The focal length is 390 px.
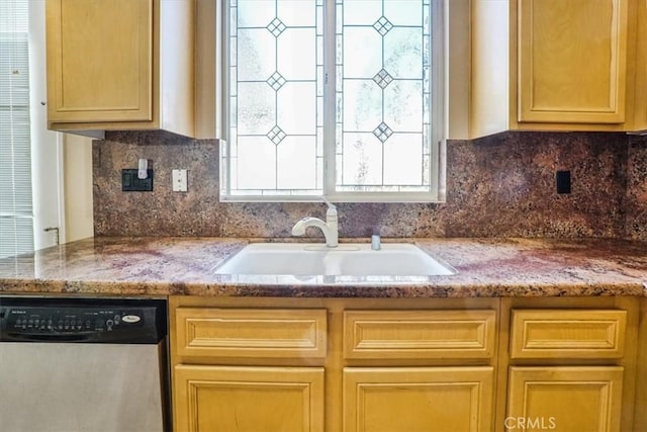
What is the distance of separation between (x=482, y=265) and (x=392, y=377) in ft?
1.58

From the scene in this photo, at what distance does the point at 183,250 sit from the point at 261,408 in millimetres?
705

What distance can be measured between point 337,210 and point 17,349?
4.10 ft

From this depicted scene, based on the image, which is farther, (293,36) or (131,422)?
(293,36)

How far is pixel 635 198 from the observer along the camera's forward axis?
177 centimetres

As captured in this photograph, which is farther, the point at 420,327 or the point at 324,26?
the point at 324,26

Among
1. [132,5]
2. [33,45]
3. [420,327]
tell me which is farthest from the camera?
[33,45]

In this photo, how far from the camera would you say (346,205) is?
184 centimetres

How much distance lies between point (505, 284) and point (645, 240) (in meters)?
1.15

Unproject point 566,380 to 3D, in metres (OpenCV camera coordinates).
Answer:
(0.70, 0.47, 1.11)

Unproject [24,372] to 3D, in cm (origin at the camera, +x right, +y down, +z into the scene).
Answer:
(-86, 45, 112)

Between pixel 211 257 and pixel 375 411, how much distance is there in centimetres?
77

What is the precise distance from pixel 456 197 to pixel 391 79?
2.13 ft

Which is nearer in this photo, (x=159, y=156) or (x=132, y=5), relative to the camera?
(x=132, y=5)

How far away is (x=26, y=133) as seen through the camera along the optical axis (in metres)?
1.80

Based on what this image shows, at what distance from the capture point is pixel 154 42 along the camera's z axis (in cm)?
145

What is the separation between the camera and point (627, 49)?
1.44 meters

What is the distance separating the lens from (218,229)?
6.09ft

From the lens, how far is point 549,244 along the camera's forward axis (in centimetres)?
168

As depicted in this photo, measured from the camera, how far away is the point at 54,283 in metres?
1.10

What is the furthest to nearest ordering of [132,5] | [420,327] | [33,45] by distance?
[33,45] → [132,5] → [420,327]

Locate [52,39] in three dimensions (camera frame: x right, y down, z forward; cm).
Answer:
(-103, -67, 148)

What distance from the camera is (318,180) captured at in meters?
1.91
